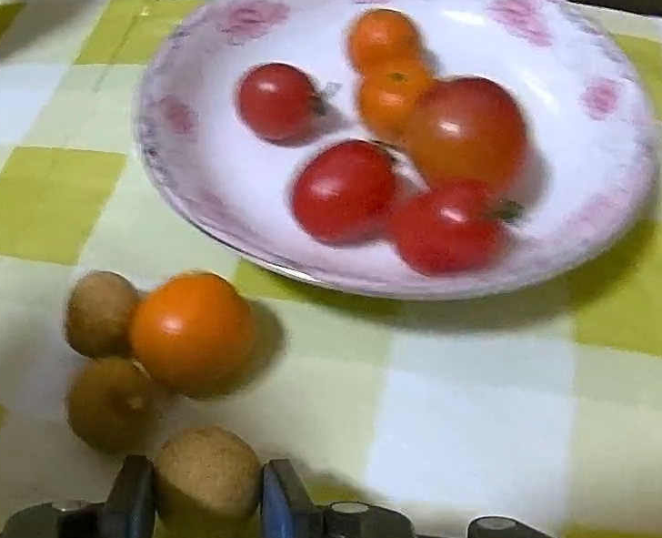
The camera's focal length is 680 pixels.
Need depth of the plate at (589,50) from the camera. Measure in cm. About 24.2 cm.
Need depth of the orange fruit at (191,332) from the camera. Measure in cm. About 17.9 cm.
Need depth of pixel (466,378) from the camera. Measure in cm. About 19.5 cm.
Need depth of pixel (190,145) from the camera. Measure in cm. About 22.9 cm.
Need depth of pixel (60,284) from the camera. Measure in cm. About 21.7 cm.
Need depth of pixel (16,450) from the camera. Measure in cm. About 18.1 cm.
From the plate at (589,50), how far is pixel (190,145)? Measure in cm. About 15.7 cm.
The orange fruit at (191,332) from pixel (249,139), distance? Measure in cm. About 9.2 cm.
